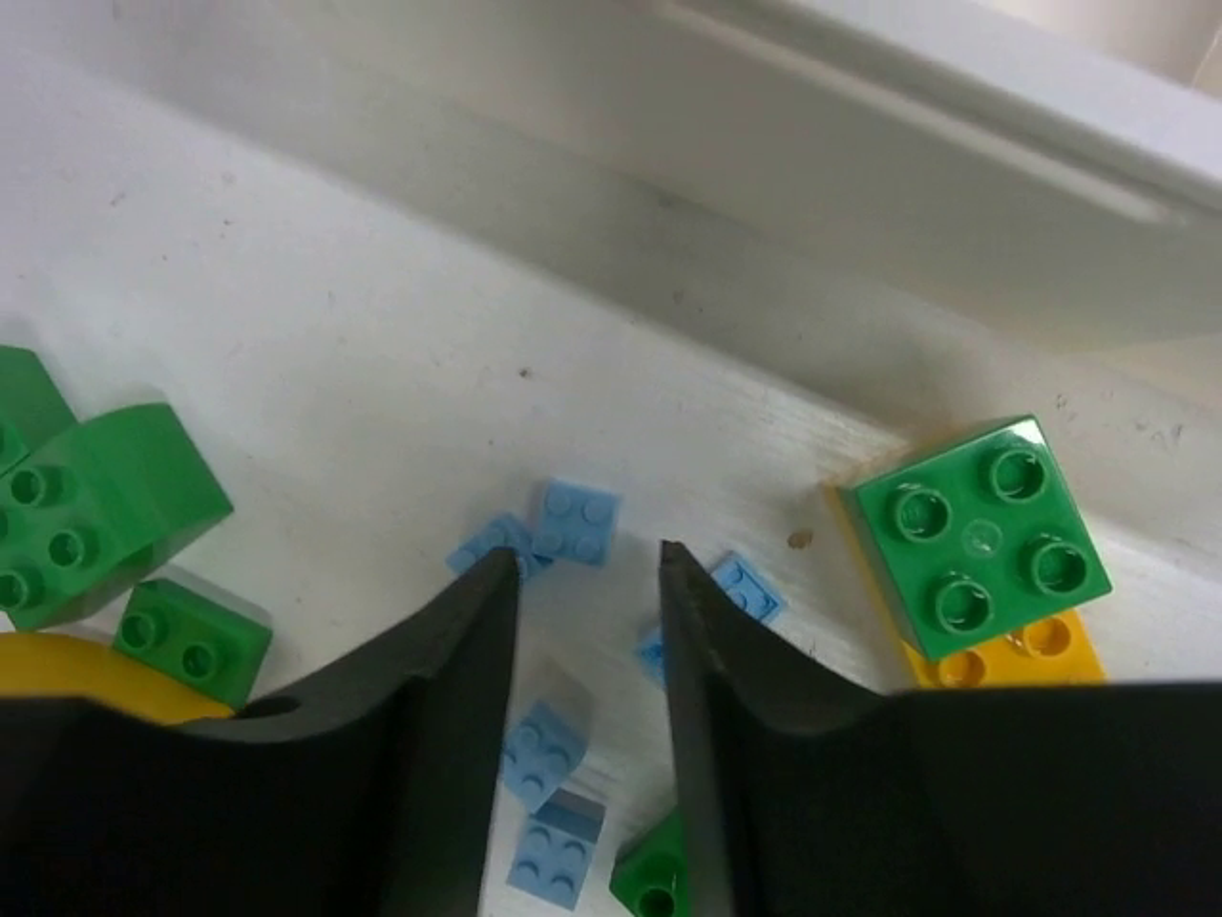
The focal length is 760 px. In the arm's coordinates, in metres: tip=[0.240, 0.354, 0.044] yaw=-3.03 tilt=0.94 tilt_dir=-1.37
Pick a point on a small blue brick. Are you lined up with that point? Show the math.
Small blue brick: at (575, 530)
Spot straight below the gripper: (600, 556)
Error right in the image ≈ -0.005 m
Error up in the image ≈ 0.006 m
Image right, in the arm's axes = (cos(yaw), sin(yaw)) = (cos(-3.03), sin(-3.03)) = (-0.994, -0.111)
Image up, in the arm's axes = (-sin(yaw), cos(yaw)) = (0.111, -0.994)
Move = error right × image right + error up × image up = -0.005 × (-0.994, -0.111) + 0.006 × (0.111, -0.994) = (0.006, -0.005) m
Goal = tip + move = (0.240, 0.354) + (0.006, -0.005) = (0.246, 0.349) m
Length of the move = √(0.006² + (-0.005)²) = 0.008 m
Lined up (within 0.02 m)? 0.008 < 0.02, so yes
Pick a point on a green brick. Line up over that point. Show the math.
Green brick: at (974, 539)
Spot straight below the gripper: (600, 556)
Error right in the image ≈ 0.067 m
Error up in the image ≈ 0.005 m
Image right, in the arm's axes = (cos(yaw), sin(yaw)) = (cos(-3.03), sin(-3.03)) = (-0.994, -0.111)
Image up, in the arm's axes = (-sin(yaw), cos(yaw)) = (0.111, -0.994)
Move = error right × image right + error up × image up = 0.067 × (-0.994, -0.111) + 0.005 × (0.111, -0.994) = (-0.066, -0.012) m
Goal = tip + move = (0.240, 0.354) + (-0.066, -0.012) = (0.174, 0.342) m
Length of the move = √((-0.066)² + (-0.012)²) = 0.067 m
Lined up before the move (within 0.02 m)? 0.067 ≥ 0.02, so no
